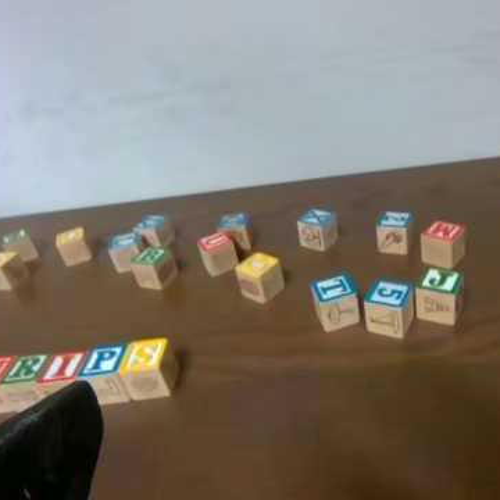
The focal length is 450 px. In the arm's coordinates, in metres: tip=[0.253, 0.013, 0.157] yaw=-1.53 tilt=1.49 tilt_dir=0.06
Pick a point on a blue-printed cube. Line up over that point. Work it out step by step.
Blue-printed cube: at (336, 303)
Going straight down, the gripper lands: below the image
Error right in the image ≈ -0.004 m
Error up in the image ≈ 0.216 m
Image right, in the arm's axes = (cos(yaw), sin(yaw)) = (cos(-1.53), sin(-1.53)) = (0.041, -0.999)
Image up, in the arm's axes = (-sin(yaw), cos(yaw)) = (0.999, 0.041)
Move = error right × image right + error up × image up = -0.004 × (0.041, -0.999) + 0.216 × (0.999, 0.041) = (0.216, 0.013) m
Target = tip + move = (0.253, 0.013) + (0.216, 0.013) = (0.469, 0.026) m
Length of the move = √(0.216² + 0.013²) = 0.216 m
Lined up before moving (within 0.02 m)? 0.216 ≥ 0.02, so no
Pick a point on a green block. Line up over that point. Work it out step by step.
Green block: at (440, 279)
Going straight down, the gripper lands: below the image
Error right in the image ≈ 0.076 m
Error up in the image ≈ 0.223 m
Image right, in the arm's axes = (cos(yaw), sin(yaw)) = (cos(-1.53), sin(-1.53)) = (0.041, -0.999)
Image up, in the arm's axes = (-sin(yaw), cos(yaw)) = (0.999, 0.041)
Move = error right × image right + error up × image up = 0.076 × (0.041, -0.999) + 0.223 × (0.999, 0.041) = (0.226, -0.067) m
Target = tip + move = (0.253, 0.013) + (0.226, -0.067) = (0.479, -0.054) m
Length of the move = √(0.226² + (-0.067)²) = 0.236 m
Lined up before moving (within 0.02 m)? 0.236 ≥ 0.02, so no
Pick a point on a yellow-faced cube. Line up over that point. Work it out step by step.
Yellow-faced cube: at (259, 270)
Going straight down, the gripper lands: below the image
Error right in the image ≈ -0.070 m
Error up in the image ≈ 0.266 m
Image right, in the arm's axes = (cos(yaw), sin(yaw)) = (cos(-1.53), sin(-1.53)) = (0.041, -0.999)
Image up, in the arm's axes = (-sin(yaw), cos(yaw)) = (0.999, 0.041)
Move = error right × image right + error up × image up = -0.070 × (0.041, -0.999) + 0.266 × (0.999, 0.041) = (0.263, 0.081) m
Target = tip + move = (0.253, 0.013) + (0.263, 0.081) = (0.516, 0.094) m
Length of the move = √(0.263² + 0.081²) = 0.275 m
Lined up before moving (within 0.02 m)? 0.275 ≥ 0.02, so no
